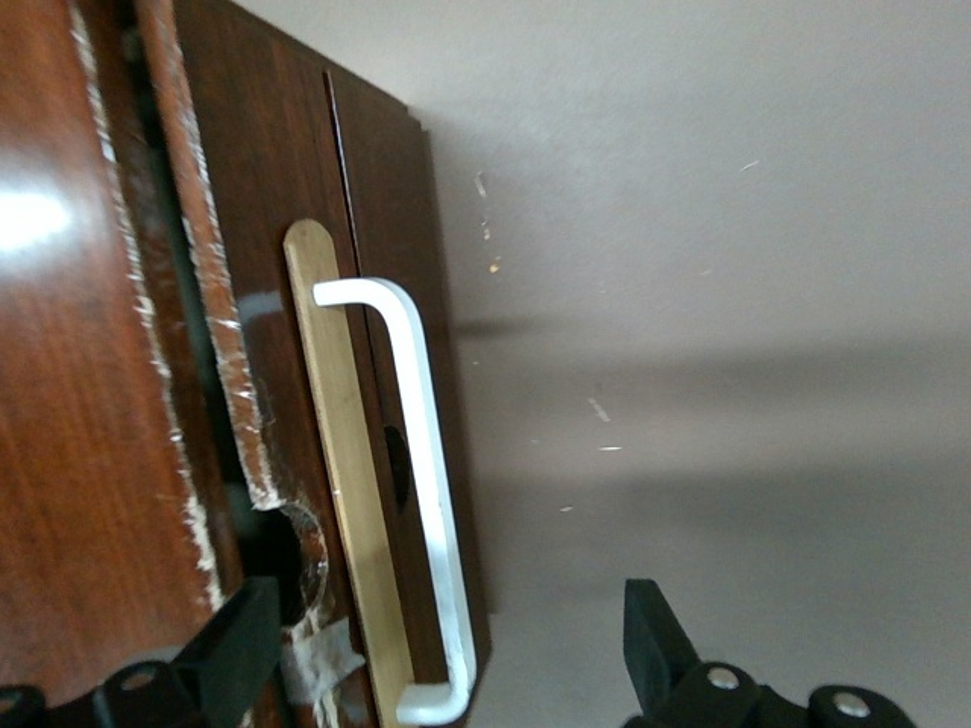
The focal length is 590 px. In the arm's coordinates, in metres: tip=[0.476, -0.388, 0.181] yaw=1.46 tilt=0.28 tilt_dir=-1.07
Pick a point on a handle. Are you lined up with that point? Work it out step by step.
Handle: pixel (433, 502)
Going straight down, the gripper lands at: (548, 397)
Offset right in the image ≈ -0.017 m
Offset up in the image ≈ 0.009 m (measured in the arm's xy plane; from this camera angle, the point appears below the landing spot)
Image right, in the arm's axes = (cos(yaw), sin(yaw)) = (cos(1.46), sin(1.46)) = (0.111, 0.994)
Image up, in the arm's axes = (-sin(yaw), cos(yaw)) = (-0.994, 0.111)
Move = offset right × image right + offset up × image up = -0.017 × (0.111, 0.994) + 0.009 × (-0.994, 0.111) = (-0.011, -0.016) m
New position = tip + move = (0.476, -0.388) + (-0.011, -0.016) = (0.465, -0.404) m
Length of the move = √((-0.011)² + (-0.016)²) = 0.019 m
Lined up (within 0.02 m)? 0.019 < 0.02, so yes
